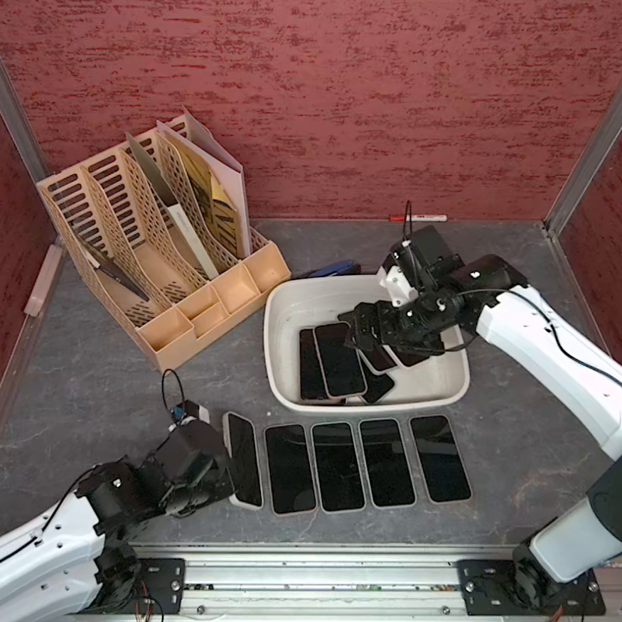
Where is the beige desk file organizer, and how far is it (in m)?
(146, 215), 1.074 m
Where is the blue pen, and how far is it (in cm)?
(346, 266), 112.4 cm
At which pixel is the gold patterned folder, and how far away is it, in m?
(222, 197), 0.927 m
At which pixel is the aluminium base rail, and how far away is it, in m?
(229, 607), 0.748 m
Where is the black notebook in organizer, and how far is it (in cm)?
(108, 264), 112.5 cm
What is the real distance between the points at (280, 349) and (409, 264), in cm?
42.0
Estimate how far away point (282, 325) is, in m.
1.042
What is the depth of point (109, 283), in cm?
97.3
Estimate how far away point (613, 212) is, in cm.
106.1
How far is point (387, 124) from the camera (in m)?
1.063
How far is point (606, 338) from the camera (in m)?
1.088
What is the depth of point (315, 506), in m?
0.818
